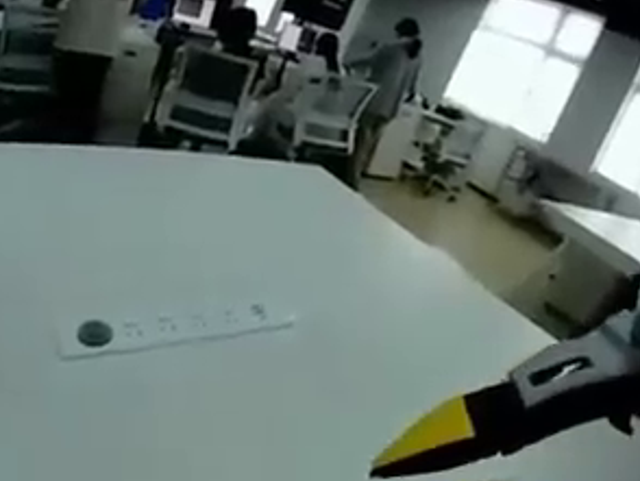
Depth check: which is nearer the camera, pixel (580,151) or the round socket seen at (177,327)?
round socket seen at (177,327)
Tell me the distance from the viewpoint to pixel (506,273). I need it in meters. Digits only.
3.235
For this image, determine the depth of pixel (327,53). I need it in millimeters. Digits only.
3218
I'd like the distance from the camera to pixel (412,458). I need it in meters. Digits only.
0.165
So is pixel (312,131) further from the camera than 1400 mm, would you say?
Yes
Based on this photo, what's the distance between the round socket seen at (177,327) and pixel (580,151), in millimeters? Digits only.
4889
